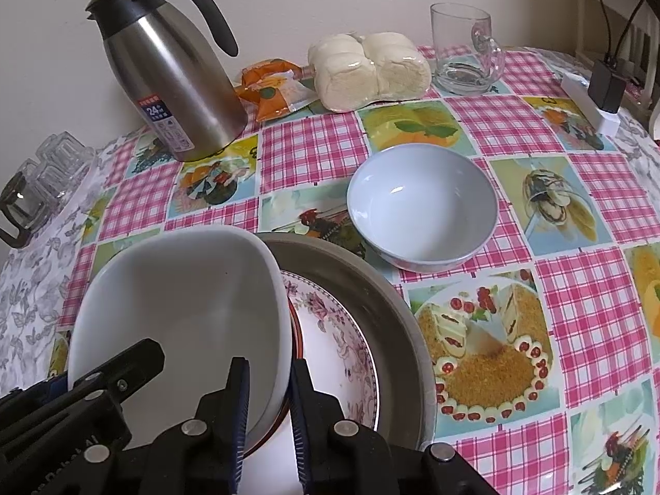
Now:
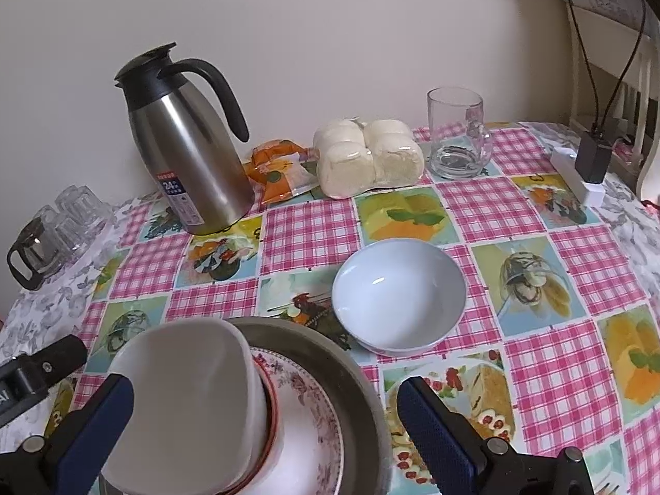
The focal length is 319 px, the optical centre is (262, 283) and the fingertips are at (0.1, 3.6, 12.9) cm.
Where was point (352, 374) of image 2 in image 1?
[381, 292]
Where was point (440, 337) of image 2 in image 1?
[470, 251]
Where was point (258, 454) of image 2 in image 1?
[285, 390]
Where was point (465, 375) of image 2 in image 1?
[497, 296]
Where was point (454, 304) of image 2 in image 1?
[481, 216]
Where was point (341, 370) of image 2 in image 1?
[367, 288]
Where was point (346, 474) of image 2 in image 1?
[383, 412]
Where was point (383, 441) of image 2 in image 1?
[425, 370]
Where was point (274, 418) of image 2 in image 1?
[299, 346]
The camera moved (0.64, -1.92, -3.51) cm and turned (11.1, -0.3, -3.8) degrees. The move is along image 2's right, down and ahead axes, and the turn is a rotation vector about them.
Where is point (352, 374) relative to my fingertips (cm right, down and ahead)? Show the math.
Same point in image 1: (381, 292)
Lens distortion: small
Corrected for the turn = (381, 292) rotated by (-11.1, 0.3, 3.8) degrees = (383, 363)
Shift in x = 383 - 352 = 31 px
Pixels from centre = 383 - 262 = 121 px
Depth = (focal length × move right - pixels from centre × move ahead) / shift = (319 × 0.64 - 121 × (-3.51)) / 31 = (204.16 - (-424.71)) / 31 = 628.87 / 31 = 20.3 cm
Right of the camera ≈ 6.1 cm
Down from the camera ≈ 6.2 cm
Offset = (right, down, depth) - fingertips = (6.1, 6.2, 20.3) - (0.1, 3.6, 12.9) = (6.0, 2.6, 7.4) cm
Is that point where the fingertips would close? no
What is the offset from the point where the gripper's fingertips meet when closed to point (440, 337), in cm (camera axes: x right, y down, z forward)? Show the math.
Same point in image 1: (470, 251)
Lens distortion: too large to triangulate
Depth by eye ≈ 20.5 cm
Right of the camera ≈ 13.0 cm
Down from the camera ≈ 4.0 cm
Offset = (right, down, depth) - fingertips = (13.0, 4.0, 20.5) - (0.1, 3.6, 12.9) = (12.9, 0.4, 7.6) cm
Is that point where the fingertips would close? no
